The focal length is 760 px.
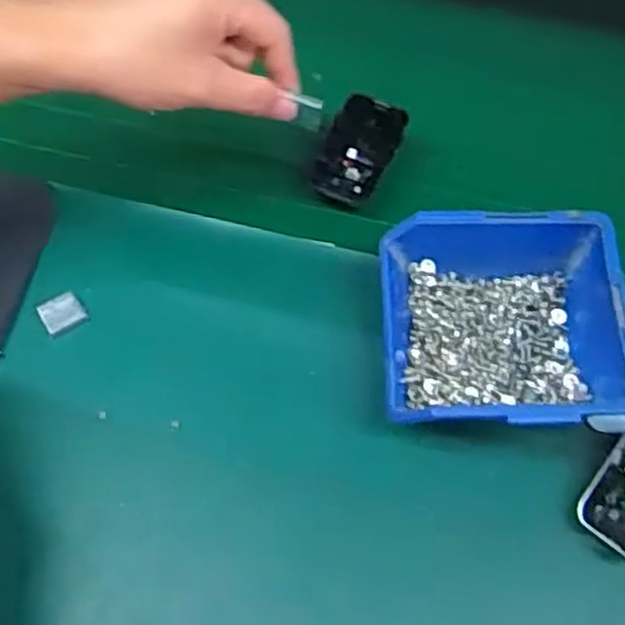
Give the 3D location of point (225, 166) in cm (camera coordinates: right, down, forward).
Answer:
(-5.7, -9.7, 50.7)

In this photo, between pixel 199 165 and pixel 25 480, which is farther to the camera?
pixel 199 165

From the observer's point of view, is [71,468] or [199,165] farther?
[199,165]

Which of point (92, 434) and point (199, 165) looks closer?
point (92, 434)

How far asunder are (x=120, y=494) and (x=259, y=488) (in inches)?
2.75

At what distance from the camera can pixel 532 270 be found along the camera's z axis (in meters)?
0.433

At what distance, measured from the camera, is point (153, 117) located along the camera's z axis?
52.2 cm

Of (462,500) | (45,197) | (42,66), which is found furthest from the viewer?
(45,197)

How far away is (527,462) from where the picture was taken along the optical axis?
0.402 metres

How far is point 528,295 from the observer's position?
0.433 m

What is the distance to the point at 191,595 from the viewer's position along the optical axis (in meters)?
0.376

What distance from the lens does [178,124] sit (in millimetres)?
520

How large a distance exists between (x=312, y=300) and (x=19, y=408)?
0.549 feet

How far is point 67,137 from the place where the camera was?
0.514 m

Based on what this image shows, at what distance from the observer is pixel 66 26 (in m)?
0.353

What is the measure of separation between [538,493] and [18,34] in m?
0.337

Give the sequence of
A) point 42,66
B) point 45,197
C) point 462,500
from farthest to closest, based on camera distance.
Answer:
point 45,197 > point 462,500 > point 42,66

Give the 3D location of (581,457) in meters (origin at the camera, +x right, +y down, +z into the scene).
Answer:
(0.145, 0.078, 0.401)

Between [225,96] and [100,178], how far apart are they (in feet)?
0.466

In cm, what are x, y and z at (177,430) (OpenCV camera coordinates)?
(-7.2, 6.3, 41.2)

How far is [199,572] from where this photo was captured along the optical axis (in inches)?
14.99

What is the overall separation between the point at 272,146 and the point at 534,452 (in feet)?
0.855
